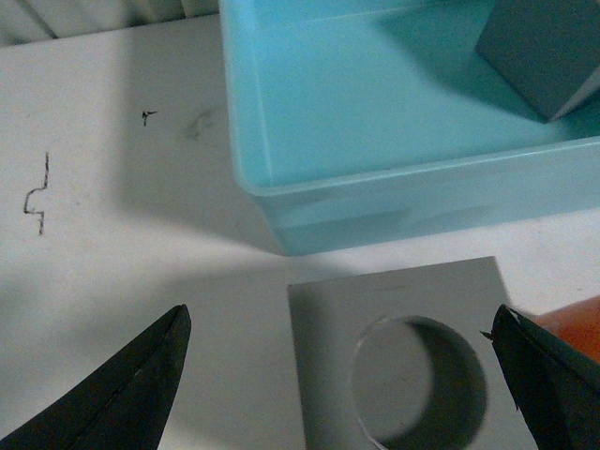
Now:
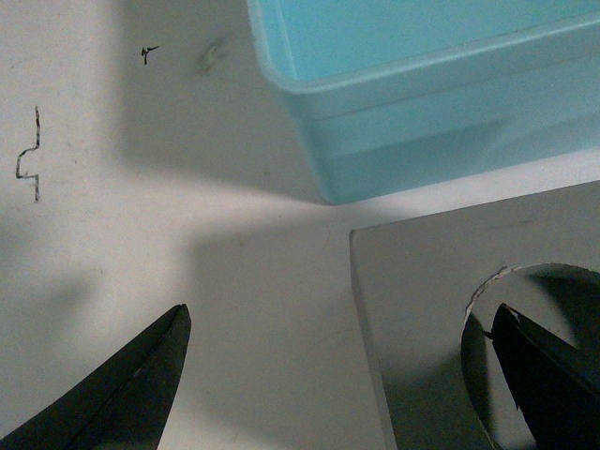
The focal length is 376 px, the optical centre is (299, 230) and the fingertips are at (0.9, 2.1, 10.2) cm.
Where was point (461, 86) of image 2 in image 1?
[376, 192]
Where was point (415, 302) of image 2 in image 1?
[325, 336]
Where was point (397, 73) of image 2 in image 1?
[328, 186]
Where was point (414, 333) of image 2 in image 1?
[323, 357]
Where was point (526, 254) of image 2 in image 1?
[399, 309]
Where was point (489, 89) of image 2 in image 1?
[397, 193]
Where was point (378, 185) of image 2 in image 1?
[323, 244]
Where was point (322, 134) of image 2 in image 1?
[278, 215]
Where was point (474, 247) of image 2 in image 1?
[367, 301]
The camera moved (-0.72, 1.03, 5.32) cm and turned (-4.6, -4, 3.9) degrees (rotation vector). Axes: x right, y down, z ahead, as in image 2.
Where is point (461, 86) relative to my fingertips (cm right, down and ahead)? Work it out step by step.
Same point in image 1: (376, 192)
Lens distortion: small
With the camera's turn undone = (376, 192) rotated by (4.6, 4, -3.9) degrees = (401, 154)
Shift in y = 154 - 86 = 68 px
Pixels from centre = 154 - 230 = -76 px
Depth = (focal length × move down - pixels from centre × move ahead) / shift = (376 × 1.03 - (-76) × 5.32) / 68 = (387.28 - (-404.32)) / 68 = 791.6 / 68 = 11.6 cm
Right of the camera = (x - centre x) × depth / focal length = (461 - 299) × 11.6 / 376 = 5.0 cm
Down from the camera = (y - centre y) × depth / focal length = (86 - 230) × 11.6 / 376 = -4.4 cm
From the fingertips = (right, down, depth) - fingertips = (5.0, -4.4, 11.6) - (0.9, 2.1, 10.2) = (4.1, -6.5, 1.4) cm
Between the fingers? no
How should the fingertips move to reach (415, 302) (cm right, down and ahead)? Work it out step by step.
Same point in image 1: (325, 336)
Lens distortion: small
With the camera's turn undone = (325, 336) rotated by (4.6, 4, -3.9) degrees = (357, 302)
Shift in x = 357 - 415 = -58 px
Pixels from centre = 357 - 299 = 58 px
Depth = (focal length × move right - pixels from centre × move ahead) / shift = (376 × (-0.72) - 58 × 5.32) / (-58) = (-270.72 - 308.56) / (-58) = -579.28 / (-58) = 10.0 cm
Right of the camera = (x - centre x) × depth / focal length = (415 - 299) × 10.0 / 376 = 3.1 cm
Down from the camera = (y - centre y) × depth / focal length = (302 - 230) × 10.0 / 376 = 1.9 cm
From the fingertips = (right, down, depth) - fingertips = (3.1, 1.9, 10.0) - (0.9, 2.1, 10.2) = (2.2, -0.2, -0.2) cm
Between the fingers? maybe
